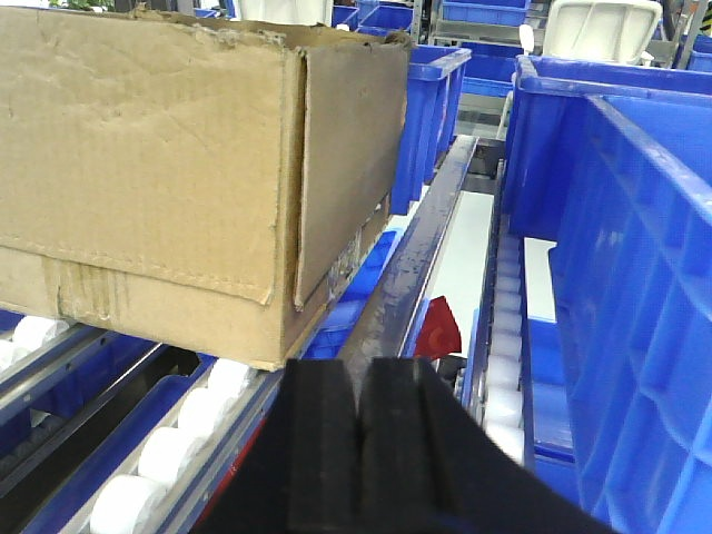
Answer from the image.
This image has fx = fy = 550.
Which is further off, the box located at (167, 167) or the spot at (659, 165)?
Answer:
box located at (167, 167)
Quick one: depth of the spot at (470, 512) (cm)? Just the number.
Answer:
6.8
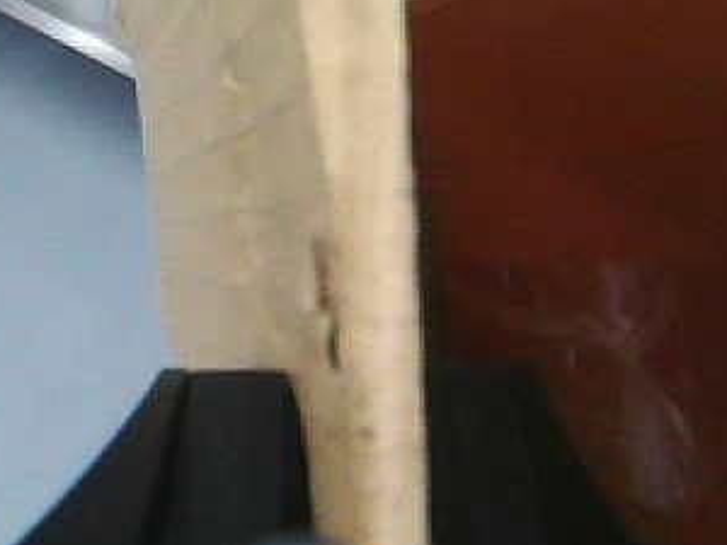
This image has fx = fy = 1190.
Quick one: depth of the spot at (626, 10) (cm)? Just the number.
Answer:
14.0
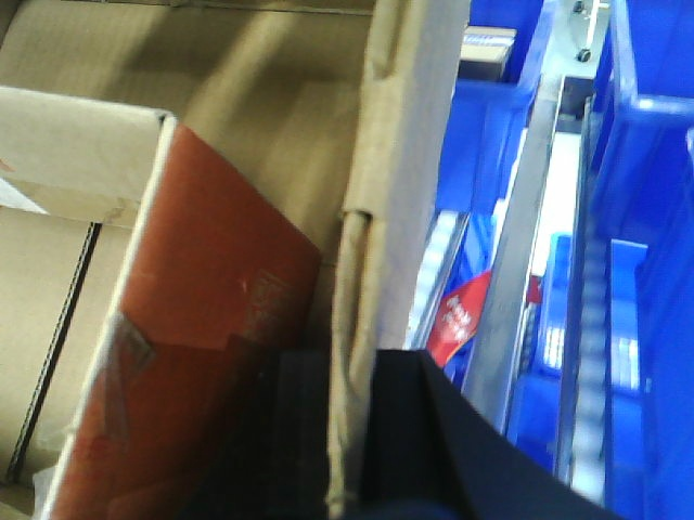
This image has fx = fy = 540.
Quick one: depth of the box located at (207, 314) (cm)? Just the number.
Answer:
12.8
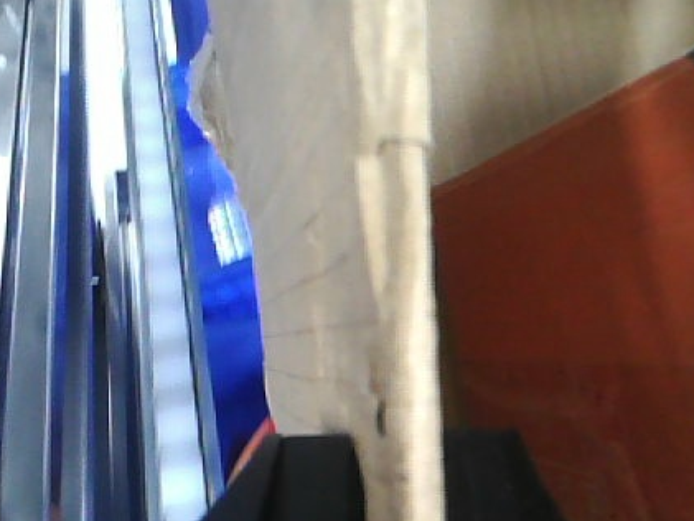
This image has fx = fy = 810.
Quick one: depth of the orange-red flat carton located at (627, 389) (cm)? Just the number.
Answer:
19.4
